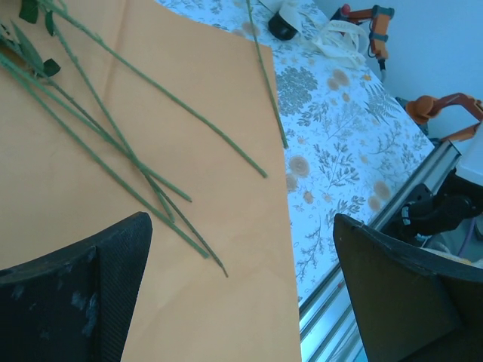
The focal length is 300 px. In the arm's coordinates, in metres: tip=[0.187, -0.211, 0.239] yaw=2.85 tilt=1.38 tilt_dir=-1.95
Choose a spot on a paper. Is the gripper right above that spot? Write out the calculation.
Paper: pixel (195, 314)
Going straight down, the gripper lands at: (165, 285)
Gap right in the image ≈ 0.038 m
Gap up in the image ≈ -0.029 m
Image right, in the arm's axes = (cos(yaw), sin(yaw)) = (cos(2.85), sin(2.85)) = (-0.958, 0.287)
Image up, in the arm's axes = (-sin(yaw), cos(yaw)) = (-0.287, -0.958)
Move = gap right × image right + gap up × image up = 0.038 × (-0.958, 0.287) + (-0.029) × (-0.287, -0.958) = (-0.028, 0.039) m
Target = tip + move = (0.187, -0.211) + (-0.028, 0.039) = (0.159, -0.172) m
Length of the move = √((-0.028)² + 0.039²) = 0.048 m
Lined up (within 0.02 m)? 0.048 ≥ 0.02, so no
